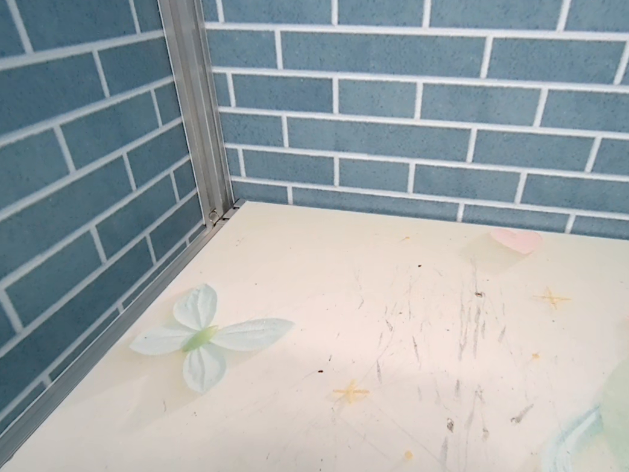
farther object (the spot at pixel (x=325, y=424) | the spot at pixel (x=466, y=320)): The spot at pixel (x=466, y=320)
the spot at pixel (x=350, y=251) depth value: 40.5 cm
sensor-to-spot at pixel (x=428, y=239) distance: 42.1 cm
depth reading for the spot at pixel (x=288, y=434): 23.9 cm
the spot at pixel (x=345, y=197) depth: 50.1 cm
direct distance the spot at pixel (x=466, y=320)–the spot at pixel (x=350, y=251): 13.6 cm
